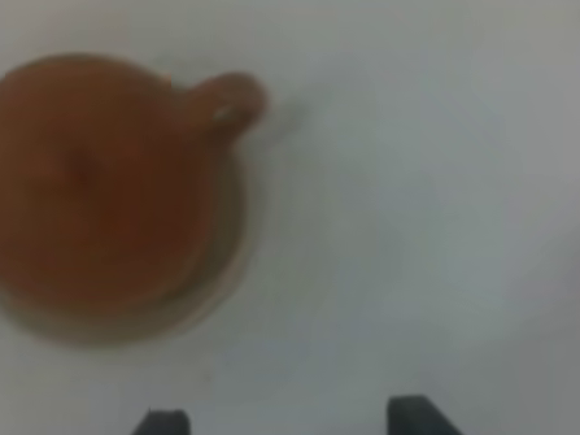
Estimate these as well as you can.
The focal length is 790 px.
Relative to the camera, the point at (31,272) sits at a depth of 0.24 meters.
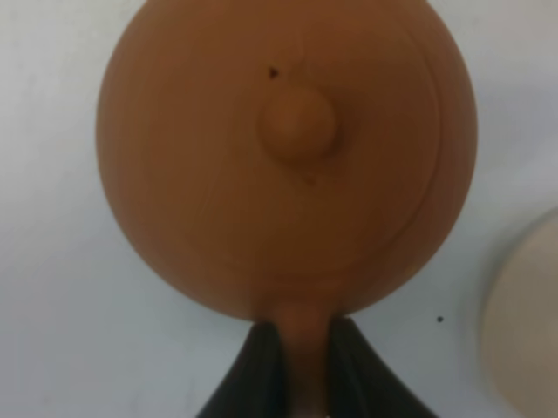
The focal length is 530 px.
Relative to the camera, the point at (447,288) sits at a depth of 0.24 meters.
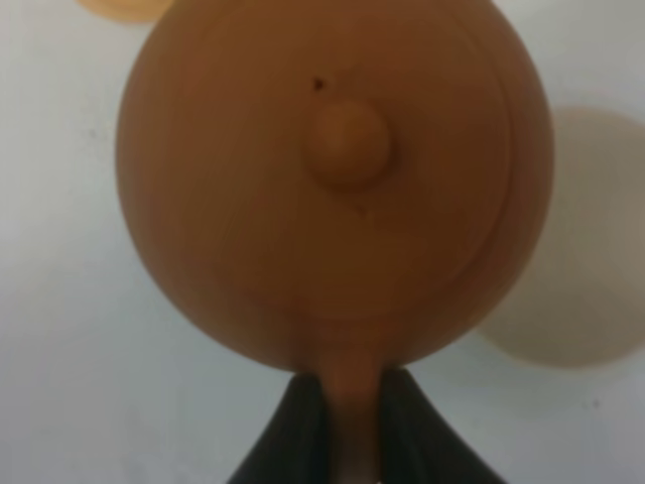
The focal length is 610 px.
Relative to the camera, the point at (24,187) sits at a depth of 0.27 meters.
